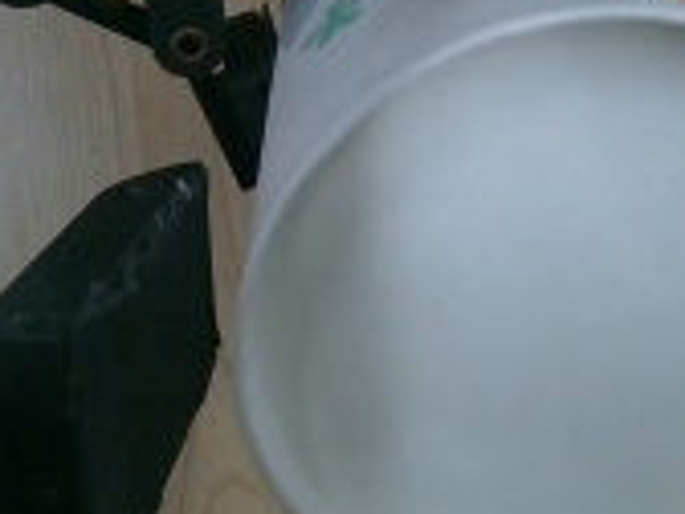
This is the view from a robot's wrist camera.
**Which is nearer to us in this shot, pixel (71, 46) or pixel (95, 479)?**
pixel (95, 479)

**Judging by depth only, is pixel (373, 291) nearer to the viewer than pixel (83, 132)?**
Yes

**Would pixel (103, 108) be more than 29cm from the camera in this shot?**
No

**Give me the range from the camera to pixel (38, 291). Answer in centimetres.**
7.5

